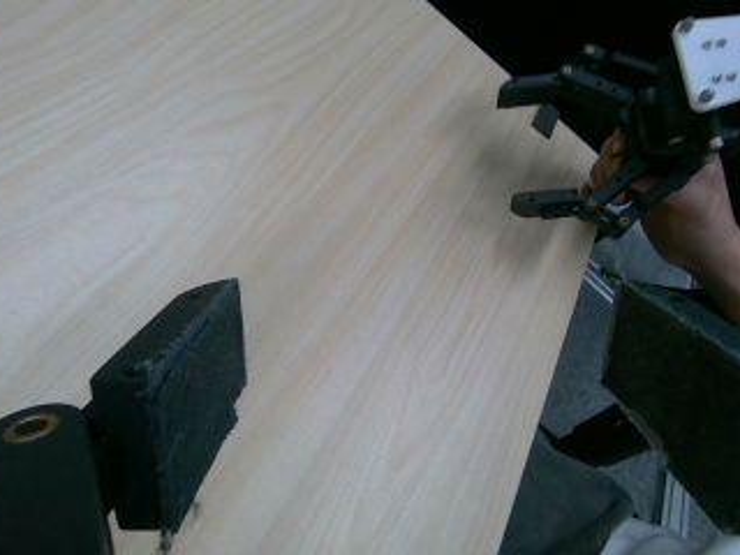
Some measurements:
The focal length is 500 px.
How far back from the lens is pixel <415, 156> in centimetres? ~34.9 cm.
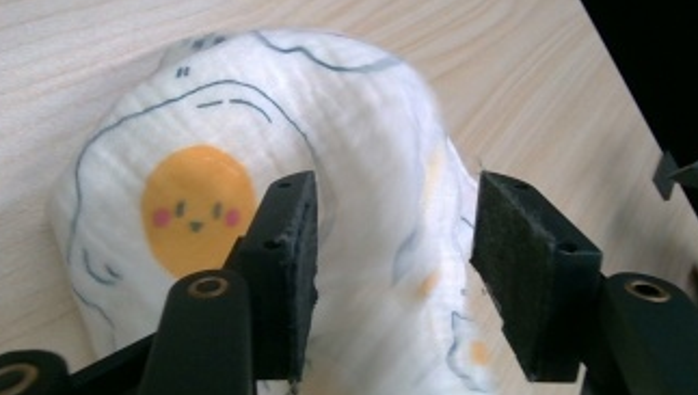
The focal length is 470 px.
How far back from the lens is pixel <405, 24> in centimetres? ~23.2 cm.
